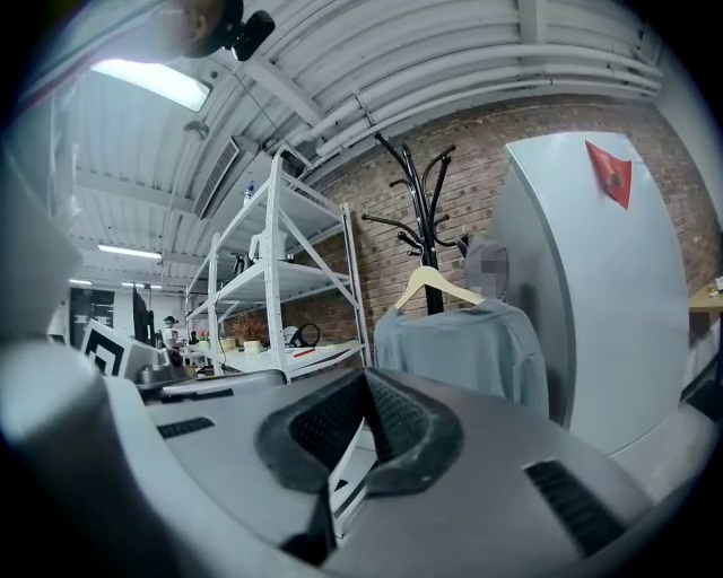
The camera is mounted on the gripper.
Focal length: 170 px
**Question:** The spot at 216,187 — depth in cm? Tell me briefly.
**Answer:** 135.0 centimeters.

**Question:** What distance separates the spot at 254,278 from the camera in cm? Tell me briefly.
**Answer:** The camera is 70.0 centimeters from the spot at 254,278.

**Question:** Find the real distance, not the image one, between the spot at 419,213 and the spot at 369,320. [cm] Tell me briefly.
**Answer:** Somewhere around 82.3 centimeters.

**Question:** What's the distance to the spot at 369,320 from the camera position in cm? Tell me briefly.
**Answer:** Maybe 116.6 centimeters.

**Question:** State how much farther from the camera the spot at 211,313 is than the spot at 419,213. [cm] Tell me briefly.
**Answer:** 60.4 centimeters, approximately.

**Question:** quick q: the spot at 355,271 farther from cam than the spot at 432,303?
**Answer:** Yes.

